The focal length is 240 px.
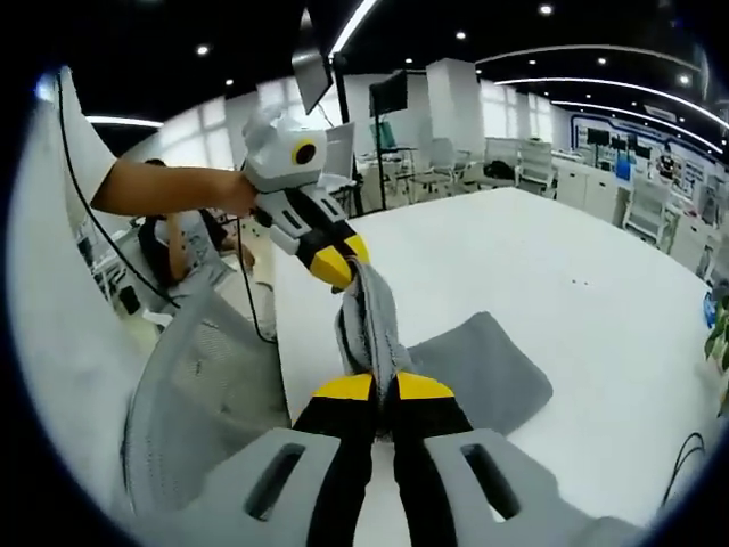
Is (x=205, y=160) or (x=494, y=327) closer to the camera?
(x=494, y=327)

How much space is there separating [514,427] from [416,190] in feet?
11.80

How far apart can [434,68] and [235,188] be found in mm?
4940

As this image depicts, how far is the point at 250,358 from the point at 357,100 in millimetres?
5068

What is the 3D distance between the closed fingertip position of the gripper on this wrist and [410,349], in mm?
237

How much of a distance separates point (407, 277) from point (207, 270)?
847 mm

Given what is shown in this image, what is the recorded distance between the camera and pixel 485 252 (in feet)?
1.86

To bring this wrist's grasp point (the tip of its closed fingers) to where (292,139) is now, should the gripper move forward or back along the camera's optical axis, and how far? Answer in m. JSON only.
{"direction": "forward", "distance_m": 0.064}

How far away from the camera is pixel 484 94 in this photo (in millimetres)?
4049

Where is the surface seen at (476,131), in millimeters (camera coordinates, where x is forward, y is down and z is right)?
(3807, -2595, 1898)

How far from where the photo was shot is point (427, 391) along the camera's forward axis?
88mm

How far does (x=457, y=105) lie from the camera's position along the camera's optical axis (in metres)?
3.46

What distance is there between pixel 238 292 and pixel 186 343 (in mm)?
702

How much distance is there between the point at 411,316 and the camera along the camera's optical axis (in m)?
0.41

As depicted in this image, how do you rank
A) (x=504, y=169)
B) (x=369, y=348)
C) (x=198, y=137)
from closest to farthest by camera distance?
(x=369, y=348)
(x=504, y=169)
(x=198, y=137)

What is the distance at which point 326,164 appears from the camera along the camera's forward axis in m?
1.07

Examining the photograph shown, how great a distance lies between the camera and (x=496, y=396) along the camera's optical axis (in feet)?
0.82

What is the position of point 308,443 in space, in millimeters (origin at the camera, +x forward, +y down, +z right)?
(53, 50, -19)

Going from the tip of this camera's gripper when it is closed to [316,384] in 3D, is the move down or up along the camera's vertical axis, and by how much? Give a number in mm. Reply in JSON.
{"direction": "down", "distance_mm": 112}

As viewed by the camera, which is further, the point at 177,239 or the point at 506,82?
the point at 506,82

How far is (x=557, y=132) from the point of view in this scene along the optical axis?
466.5cm

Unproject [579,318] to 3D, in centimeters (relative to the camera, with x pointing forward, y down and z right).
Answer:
(32.3, 9.4, 37.3)

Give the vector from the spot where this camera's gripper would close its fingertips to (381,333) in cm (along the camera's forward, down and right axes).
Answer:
(0.6, -1.8, -0.9)

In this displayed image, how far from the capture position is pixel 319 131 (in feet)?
0.68

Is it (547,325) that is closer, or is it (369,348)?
(369,348)

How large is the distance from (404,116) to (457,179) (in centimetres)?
207.4

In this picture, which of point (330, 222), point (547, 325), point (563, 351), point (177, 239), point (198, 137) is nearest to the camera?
point (330, 222)
